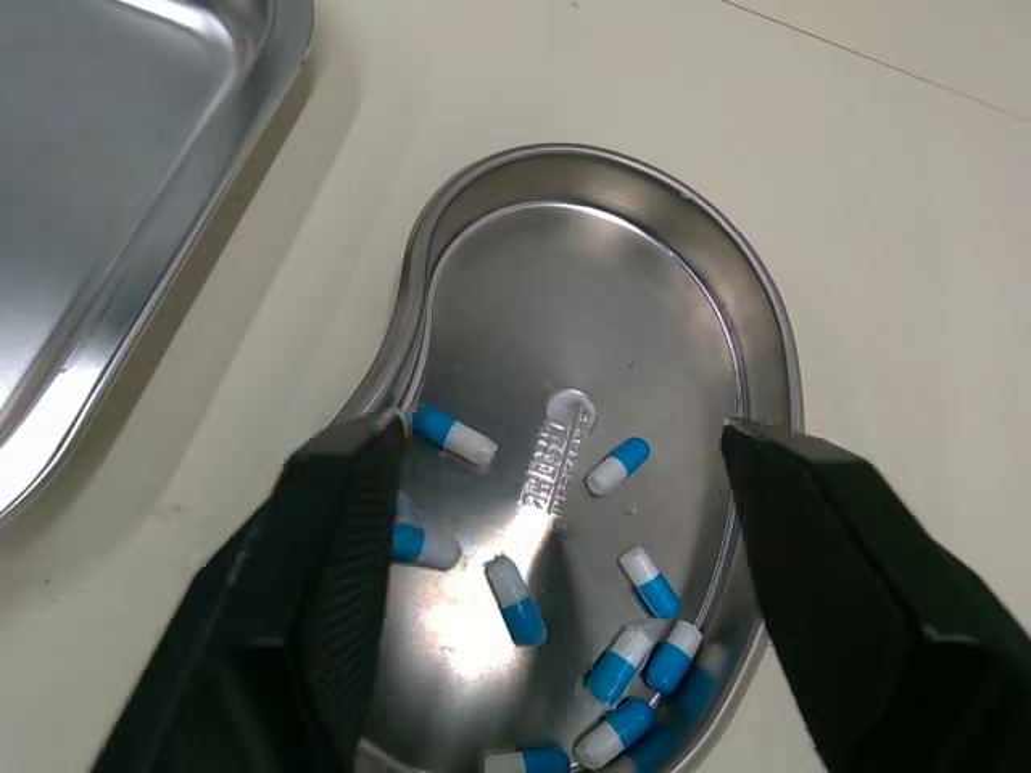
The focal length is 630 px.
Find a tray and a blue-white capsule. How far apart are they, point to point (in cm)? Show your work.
Tray: at (140, 100), depth ≈ 18.5 cm
Blue-white capsule: at (650, 580), depth ≈ 15.9 cm
Difference in the image plane ≈ 19.8 cm
Depth difference = 18.5 − 15.9 = 2.6 cm
Distance = √(difference in the image plane² + depth difference²) = √(19.8² + 2.6²) = 20.0 cm
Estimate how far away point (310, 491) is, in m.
0.071
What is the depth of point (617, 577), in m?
0.162
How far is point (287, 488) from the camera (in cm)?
7.2
